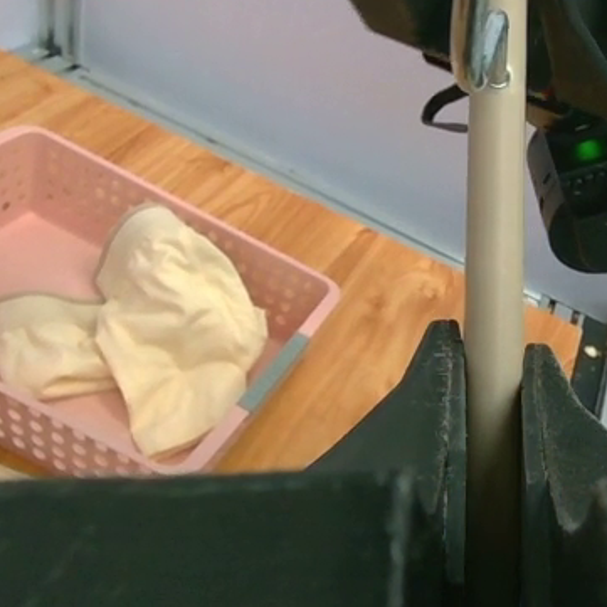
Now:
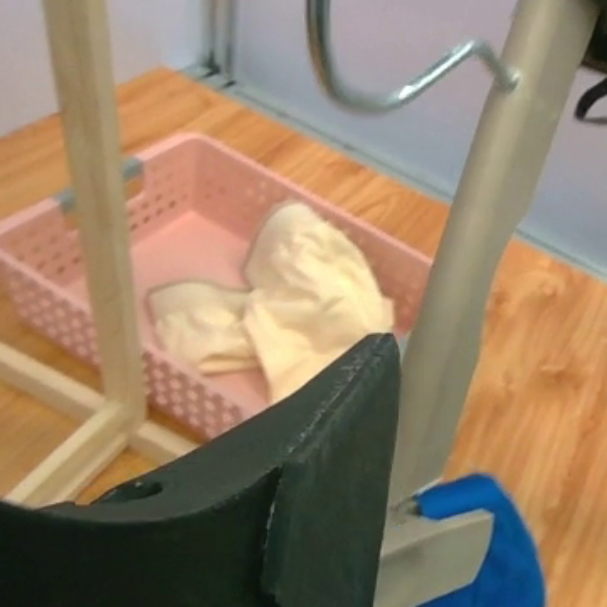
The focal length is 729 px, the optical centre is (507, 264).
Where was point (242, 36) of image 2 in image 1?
[87, 14]
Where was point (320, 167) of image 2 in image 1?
[180, 163]
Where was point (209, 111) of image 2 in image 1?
[48, 99]
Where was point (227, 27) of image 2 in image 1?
[69, 4]
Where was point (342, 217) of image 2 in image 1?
[206, 220]
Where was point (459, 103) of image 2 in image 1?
[329, 95]
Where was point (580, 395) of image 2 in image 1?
hidden
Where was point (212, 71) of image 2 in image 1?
[51, 53]
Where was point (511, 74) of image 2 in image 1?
moved
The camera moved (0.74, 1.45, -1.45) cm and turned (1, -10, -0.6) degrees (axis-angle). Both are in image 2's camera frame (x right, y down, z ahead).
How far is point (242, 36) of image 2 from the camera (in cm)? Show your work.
Same point in image 1: (87, 14)
Lens distortion: small
With the camera's turn undone = (87, 14) rotated by (-1, 10, 0.6) degrees = (246, 44)
Shift in y = 44 − 36 = 8 px, too small to triangulate
Estimated depth ≈ 91.4 cm
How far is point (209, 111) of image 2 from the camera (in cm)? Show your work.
Same point in image 1: (48, 99)
Lens distortion: too large to triangulate
Estimated depth ≈ 82.0 cm
